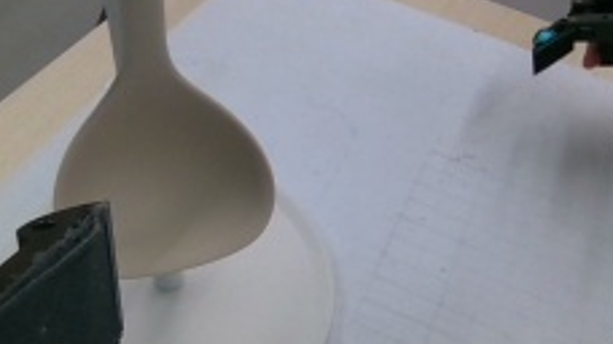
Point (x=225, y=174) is 0.148 metres above the table.
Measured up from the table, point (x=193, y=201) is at 0.135 metres.
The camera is 0.333 metres above the table.
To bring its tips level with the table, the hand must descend 0.242 metres.
